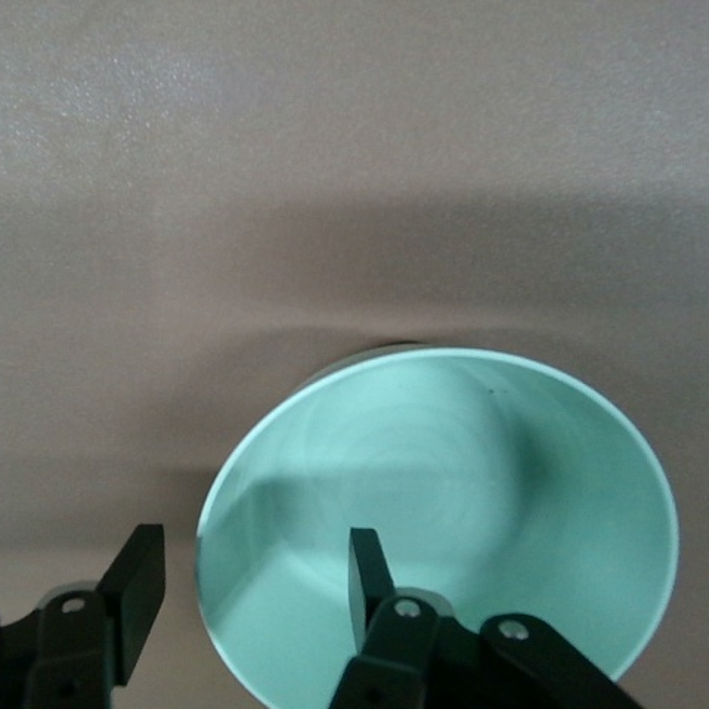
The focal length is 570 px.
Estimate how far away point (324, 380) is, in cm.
13.1
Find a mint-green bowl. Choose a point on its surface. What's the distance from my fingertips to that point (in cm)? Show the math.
Where the fingertips would meet: pixel (255, 577), depth ≈ 16.4 cm
Mint-green bowl: pixel (514, 495), depth ≈ 18.0 cm
Forward = object depth - fingertip depth = 18.0 - 16.4 = 1.6 cm
Right of the fingertips ≈ 8.1 cm
Down from the fingertips ≈ -2.0 cm
Total distance = √(forward² + right² + down²) = √(1.6² + 8.1² + (-2.0)²) = 8.5 cm
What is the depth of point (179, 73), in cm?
15.0
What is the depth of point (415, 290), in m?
0.164
